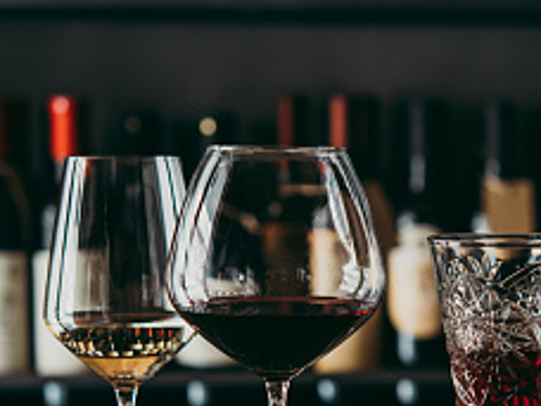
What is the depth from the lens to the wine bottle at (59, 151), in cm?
137.7
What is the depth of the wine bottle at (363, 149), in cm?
144.9
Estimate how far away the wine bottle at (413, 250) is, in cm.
146.6
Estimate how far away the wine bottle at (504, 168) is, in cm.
147.4
